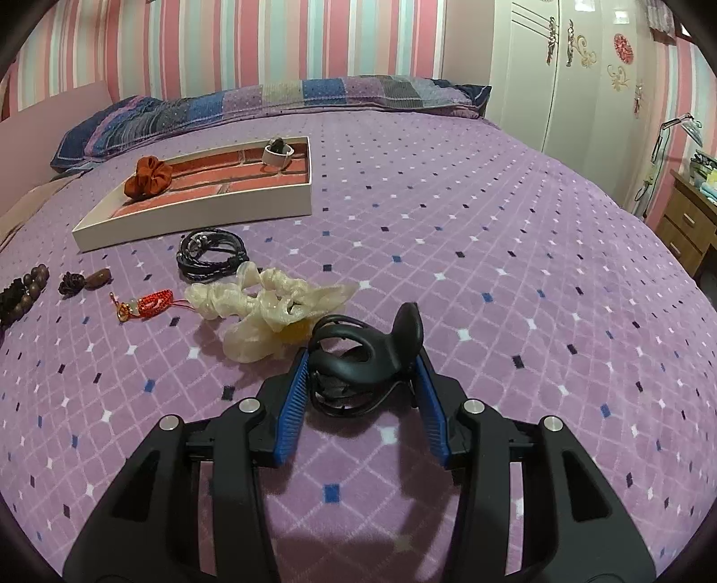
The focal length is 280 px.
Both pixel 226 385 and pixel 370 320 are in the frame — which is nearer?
pixel 226 385

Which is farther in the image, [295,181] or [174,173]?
[174,173]

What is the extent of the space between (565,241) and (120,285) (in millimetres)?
457

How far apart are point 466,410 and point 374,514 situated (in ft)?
0.20

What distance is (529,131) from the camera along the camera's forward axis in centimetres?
104.0

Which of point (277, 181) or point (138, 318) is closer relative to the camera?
point (138, 318)

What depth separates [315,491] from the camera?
3.54 inches

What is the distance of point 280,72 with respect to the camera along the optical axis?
1247 mm

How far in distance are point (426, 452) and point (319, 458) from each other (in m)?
0.05

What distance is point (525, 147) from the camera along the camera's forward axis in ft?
2.19

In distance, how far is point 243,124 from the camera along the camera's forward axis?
78.0cm

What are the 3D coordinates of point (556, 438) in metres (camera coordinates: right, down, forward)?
(0.054, 0.042, 0.052)

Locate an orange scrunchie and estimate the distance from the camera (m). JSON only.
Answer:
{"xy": [148, 177], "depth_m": 0.309}

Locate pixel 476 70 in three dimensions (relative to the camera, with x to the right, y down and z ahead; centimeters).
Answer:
(57.9, -105.3, 95.8)

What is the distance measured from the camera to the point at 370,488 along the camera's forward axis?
3.57 inches

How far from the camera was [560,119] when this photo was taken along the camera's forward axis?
969 millimetres

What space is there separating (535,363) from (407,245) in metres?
0.14

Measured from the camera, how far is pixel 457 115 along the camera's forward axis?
99.2 centimetres
